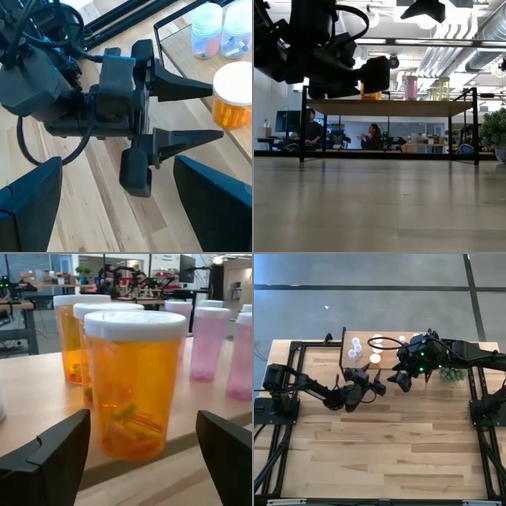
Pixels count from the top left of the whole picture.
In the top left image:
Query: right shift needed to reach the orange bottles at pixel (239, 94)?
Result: yes
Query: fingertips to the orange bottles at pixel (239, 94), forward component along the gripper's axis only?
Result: 10.6 cm
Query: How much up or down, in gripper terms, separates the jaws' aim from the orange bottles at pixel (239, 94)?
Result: 1.2 cm up
